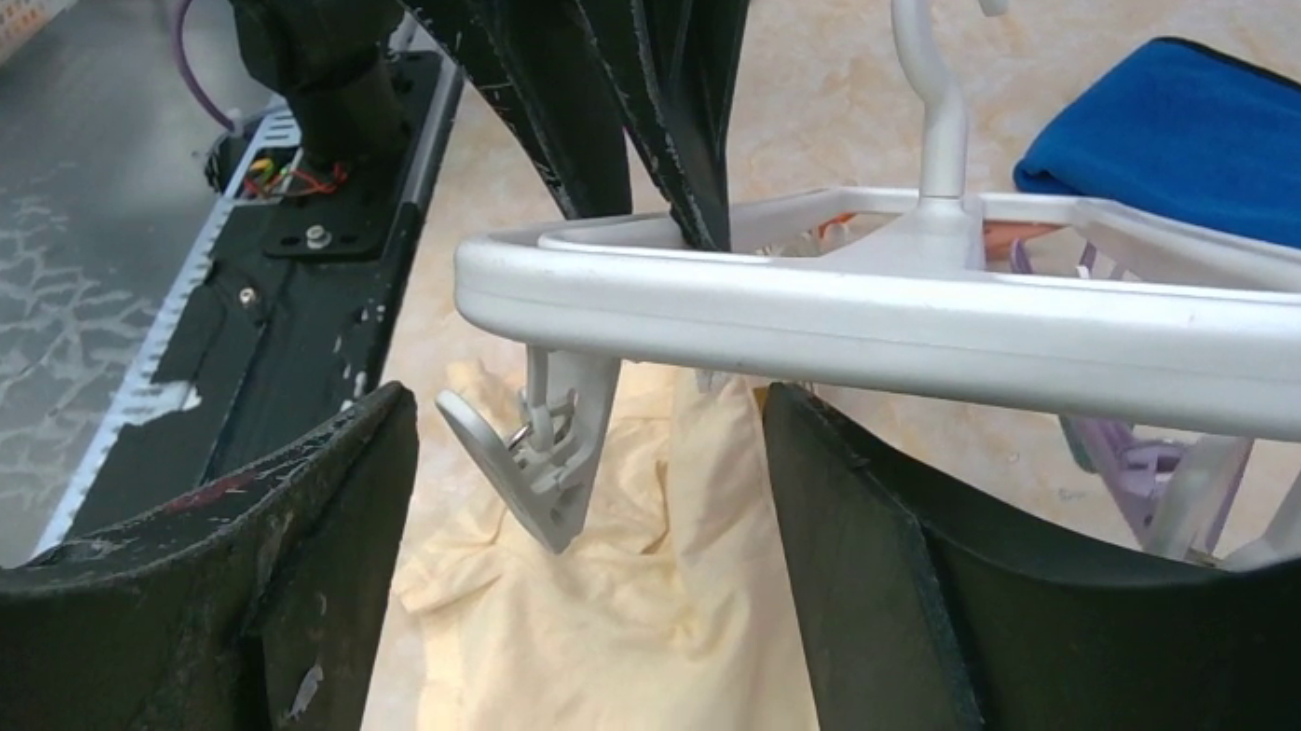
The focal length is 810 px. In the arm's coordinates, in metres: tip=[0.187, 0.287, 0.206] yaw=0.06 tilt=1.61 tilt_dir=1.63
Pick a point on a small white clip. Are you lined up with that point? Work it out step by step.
Small white clip: pixel (537, 465)
Spot straight below the gripper: (636, 703)
Offset right in the image ~ -0.010 m
Offset up in the image ~ -0.012 m (measured in the arm's xy plane; from this camera angle, the point appears above the landing spot)
Image right, in the arm's axes = (cos(yaw), sin(yaw)) = (cos(0.06), sin(0.06)) = (0.998, 0.060)
Image up, in the arm's axes = (-sin(yaw), cos(yaw)) = (-0.060, 0.998)
Move = offset right * image right + offset up * image up = -0.010 * (0.998, 0.060) + (-0.012) * (-0.060, 0.998) = (-0.009, -0.013) m
New position = tip + move = (0.187, 0.287) + (-0.009, -0.013) = (0.178, 0.274) m
Length of the move = sqrt((-0.009)**2 + (-0.013)**2) = 0.016 m
Lined up (within 0.02 m)? 0.016 < 0.02, so yes
